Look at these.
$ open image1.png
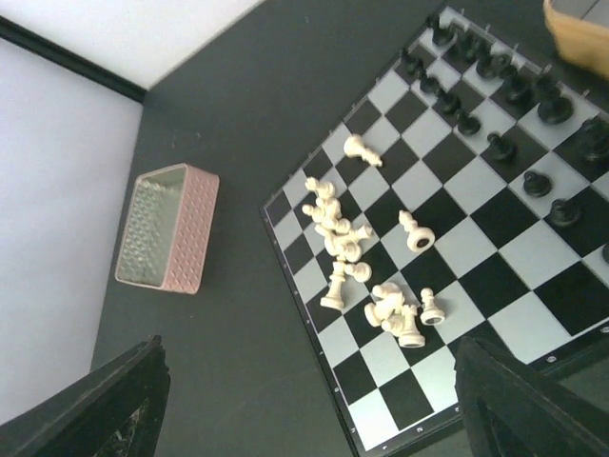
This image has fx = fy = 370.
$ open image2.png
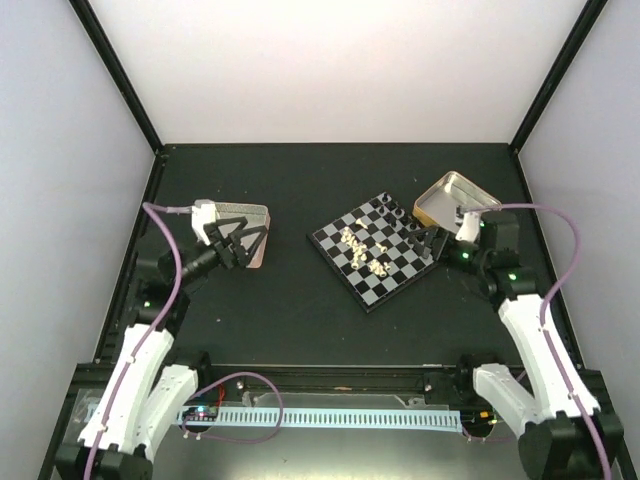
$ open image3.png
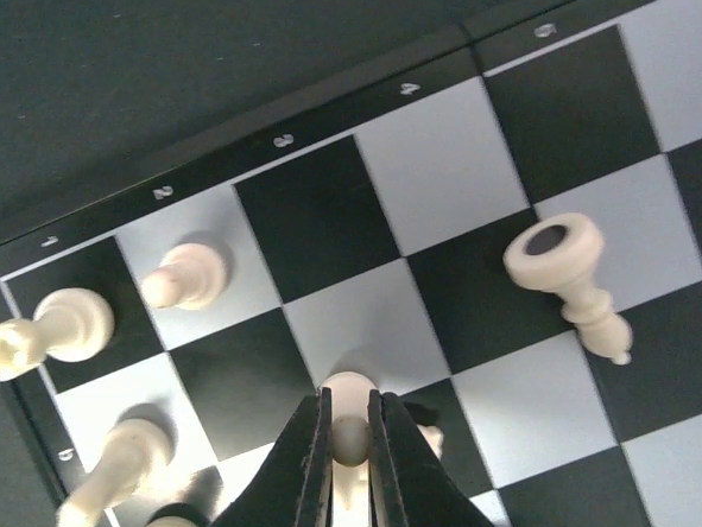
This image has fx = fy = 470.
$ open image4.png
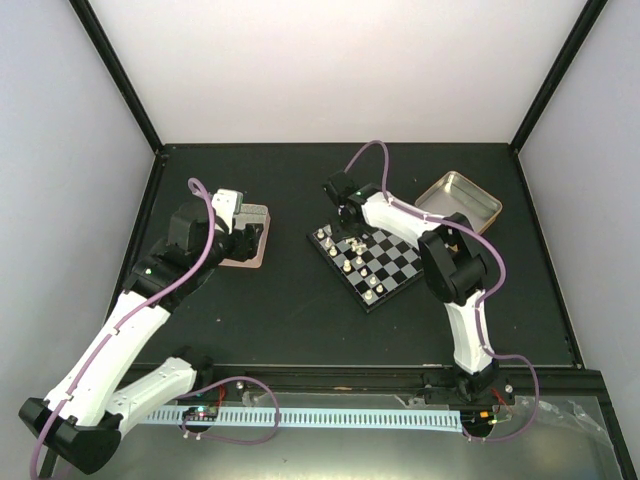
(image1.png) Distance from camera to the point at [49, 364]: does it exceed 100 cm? no
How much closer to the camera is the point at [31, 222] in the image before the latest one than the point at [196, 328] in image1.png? 37.3 cm
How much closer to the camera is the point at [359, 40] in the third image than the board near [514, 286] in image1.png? 10.9 cm
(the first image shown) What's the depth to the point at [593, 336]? 19.8 cm
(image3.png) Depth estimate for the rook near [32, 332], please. 8.9 cm
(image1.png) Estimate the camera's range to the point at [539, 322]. 21.6 cm
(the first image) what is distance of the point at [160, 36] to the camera 70.8 cm
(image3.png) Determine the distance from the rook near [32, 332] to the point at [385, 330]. 7.5 cm
